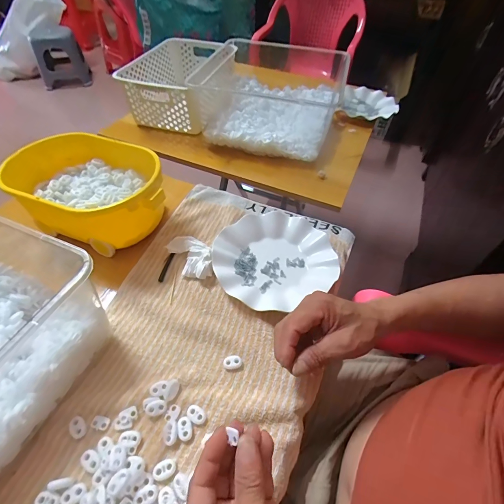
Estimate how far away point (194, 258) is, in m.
0.432
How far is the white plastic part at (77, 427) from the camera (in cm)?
30.9
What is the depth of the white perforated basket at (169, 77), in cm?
74.2
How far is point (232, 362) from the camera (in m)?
0.352
